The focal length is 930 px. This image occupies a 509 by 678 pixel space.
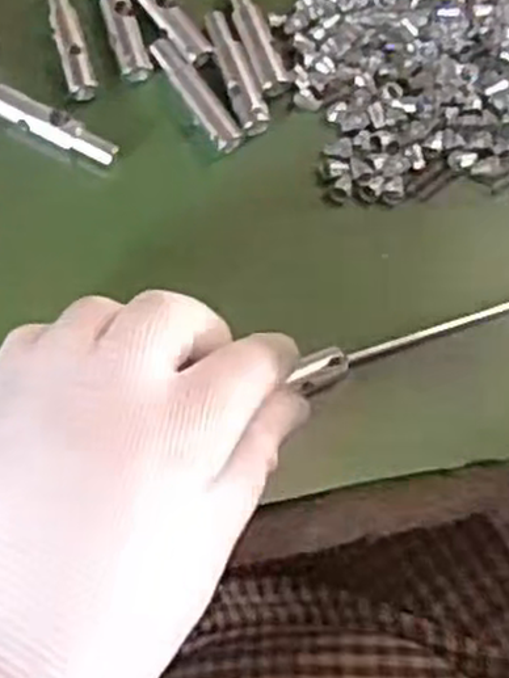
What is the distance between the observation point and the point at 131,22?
343 mm

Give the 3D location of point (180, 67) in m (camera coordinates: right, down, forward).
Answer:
(-0.028, -0.102, 0.342)

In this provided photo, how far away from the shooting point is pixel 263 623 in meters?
0.445

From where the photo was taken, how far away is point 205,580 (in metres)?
0.276

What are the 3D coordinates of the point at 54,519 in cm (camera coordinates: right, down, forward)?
(-5.4, 4.8, 25.3)

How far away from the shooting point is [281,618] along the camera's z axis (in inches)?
17.41

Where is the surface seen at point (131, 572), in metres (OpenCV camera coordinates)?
(-0.033, 0.061, 0.251)

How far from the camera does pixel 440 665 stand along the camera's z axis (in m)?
0.420

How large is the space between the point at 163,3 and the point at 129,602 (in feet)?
0.719

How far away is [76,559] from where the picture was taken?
248mm

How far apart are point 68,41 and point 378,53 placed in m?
0.119

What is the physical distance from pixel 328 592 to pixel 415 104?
218mm

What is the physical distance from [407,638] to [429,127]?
21.7 cm

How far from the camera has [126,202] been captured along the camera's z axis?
1.110 feet

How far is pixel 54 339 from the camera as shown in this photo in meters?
0.274

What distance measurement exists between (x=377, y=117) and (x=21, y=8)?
0.143 metres

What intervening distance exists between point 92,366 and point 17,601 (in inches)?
2.59

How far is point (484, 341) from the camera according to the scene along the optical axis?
619 millimetres
